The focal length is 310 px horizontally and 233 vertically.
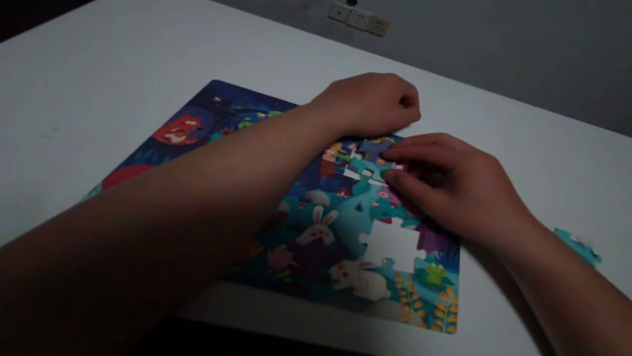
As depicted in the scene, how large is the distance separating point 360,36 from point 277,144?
4.019 ft

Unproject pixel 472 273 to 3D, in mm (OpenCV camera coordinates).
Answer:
(141, 113, 286)

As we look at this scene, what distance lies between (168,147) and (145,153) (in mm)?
18

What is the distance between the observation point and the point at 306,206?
285 mm

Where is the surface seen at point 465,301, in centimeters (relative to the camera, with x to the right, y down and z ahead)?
(12.7, 13.6, 27.1)

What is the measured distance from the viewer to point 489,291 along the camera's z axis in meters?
0.280

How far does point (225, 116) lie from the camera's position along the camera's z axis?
12.49 inches

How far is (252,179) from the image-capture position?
221mm

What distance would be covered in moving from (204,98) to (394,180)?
0.222m

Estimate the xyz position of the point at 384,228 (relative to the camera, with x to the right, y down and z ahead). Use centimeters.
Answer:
(6.3, 6.0, 29.0)

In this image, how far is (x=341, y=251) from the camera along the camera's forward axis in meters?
0.273

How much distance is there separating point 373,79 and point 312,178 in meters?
0.147

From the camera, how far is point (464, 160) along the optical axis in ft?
0.809

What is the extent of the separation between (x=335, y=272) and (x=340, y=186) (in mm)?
97

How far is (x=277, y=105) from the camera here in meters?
0.341

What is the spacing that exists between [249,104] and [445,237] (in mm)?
264

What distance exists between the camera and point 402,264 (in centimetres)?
27.7

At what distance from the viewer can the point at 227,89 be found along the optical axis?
1.112 feet
